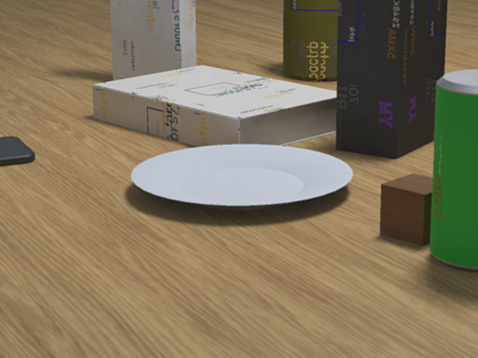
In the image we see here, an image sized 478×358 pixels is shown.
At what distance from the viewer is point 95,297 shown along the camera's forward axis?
27.36 inches

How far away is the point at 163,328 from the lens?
64.9cm

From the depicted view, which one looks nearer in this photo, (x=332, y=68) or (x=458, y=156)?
(x=458, y=156)

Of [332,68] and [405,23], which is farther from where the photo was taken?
[332,68]

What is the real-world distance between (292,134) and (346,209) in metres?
0.206

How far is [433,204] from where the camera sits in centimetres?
74.1

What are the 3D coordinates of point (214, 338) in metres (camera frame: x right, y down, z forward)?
(-0.014, 0.089, 0.635)

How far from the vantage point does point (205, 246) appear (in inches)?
30.77

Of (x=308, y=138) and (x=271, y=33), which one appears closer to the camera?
(x=308, y=138)

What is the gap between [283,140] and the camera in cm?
104.4

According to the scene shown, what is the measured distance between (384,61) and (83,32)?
81.8cm

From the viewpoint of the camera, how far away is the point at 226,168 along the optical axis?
0.955 metres

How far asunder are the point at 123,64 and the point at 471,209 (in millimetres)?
680

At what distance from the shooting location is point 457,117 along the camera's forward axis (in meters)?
0.704

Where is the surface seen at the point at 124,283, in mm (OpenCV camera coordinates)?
(-73, 66, 717)

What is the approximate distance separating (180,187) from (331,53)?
46.2 centimetres

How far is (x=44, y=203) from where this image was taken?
879 millimetres
